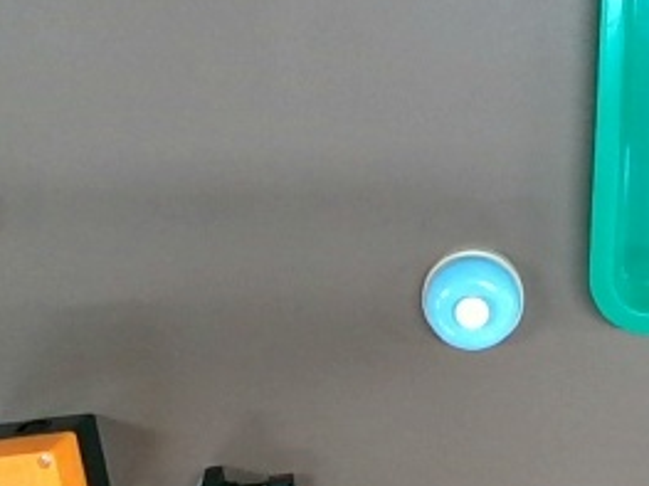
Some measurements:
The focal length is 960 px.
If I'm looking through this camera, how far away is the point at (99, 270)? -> Roughly 650 millimeters.
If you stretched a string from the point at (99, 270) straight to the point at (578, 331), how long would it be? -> Straight line: 313 millimeters.
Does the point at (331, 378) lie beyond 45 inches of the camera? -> no
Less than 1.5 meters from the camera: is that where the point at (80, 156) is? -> yes
